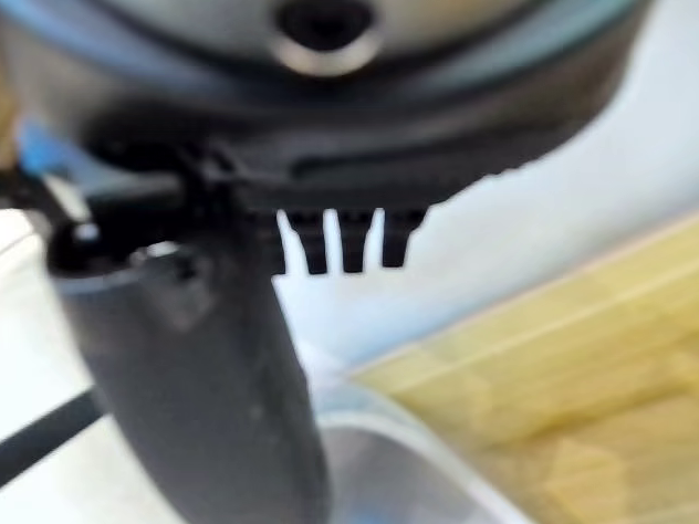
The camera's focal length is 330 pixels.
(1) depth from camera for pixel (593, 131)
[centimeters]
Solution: 15.9
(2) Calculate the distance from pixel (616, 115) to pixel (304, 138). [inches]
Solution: 6.9
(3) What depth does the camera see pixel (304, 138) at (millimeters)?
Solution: 47
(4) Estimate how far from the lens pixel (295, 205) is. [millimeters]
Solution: 64
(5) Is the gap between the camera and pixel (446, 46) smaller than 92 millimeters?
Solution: yes
